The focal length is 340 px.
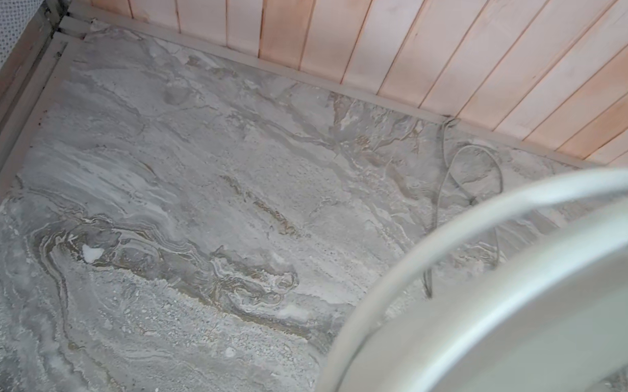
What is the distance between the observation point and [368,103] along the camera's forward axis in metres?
0.561

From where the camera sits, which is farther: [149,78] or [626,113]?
[626,113]

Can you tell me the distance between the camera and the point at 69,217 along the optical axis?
15.12 inches

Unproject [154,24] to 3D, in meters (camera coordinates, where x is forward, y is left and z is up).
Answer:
(0.539, 0.231, 0.228)

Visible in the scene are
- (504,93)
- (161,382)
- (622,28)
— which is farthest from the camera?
(504,93)

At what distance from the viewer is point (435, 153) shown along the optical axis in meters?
0.548

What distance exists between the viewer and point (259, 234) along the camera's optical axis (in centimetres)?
42.4

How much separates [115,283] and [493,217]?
39.6cm

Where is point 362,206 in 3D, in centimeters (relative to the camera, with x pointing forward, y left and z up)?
(47.6, -6.8, -1.6)

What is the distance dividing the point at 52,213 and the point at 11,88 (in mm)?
197

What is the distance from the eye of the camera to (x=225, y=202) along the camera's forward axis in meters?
0.432

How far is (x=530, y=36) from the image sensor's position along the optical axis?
497 mm

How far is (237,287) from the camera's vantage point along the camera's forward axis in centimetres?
38.9

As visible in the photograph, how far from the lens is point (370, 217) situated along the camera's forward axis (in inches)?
18.54

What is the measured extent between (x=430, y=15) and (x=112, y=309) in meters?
0.517

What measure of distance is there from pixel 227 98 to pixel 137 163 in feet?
0.488

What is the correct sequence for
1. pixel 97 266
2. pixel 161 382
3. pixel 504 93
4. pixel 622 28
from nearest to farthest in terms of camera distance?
pixel 161 382 < pixel 97 266 < pixel 622 28 < pixel 504 93

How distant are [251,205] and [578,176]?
0.399m

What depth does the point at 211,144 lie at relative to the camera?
1.523 ft

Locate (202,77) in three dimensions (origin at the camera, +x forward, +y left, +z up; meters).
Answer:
(0.506, 0.155, 0.150)

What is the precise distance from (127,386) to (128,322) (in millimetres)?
58

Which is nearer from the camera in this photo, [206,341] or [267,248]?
[206,341]

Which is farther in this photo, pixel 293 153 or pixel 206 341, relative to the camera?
pixel 293 153
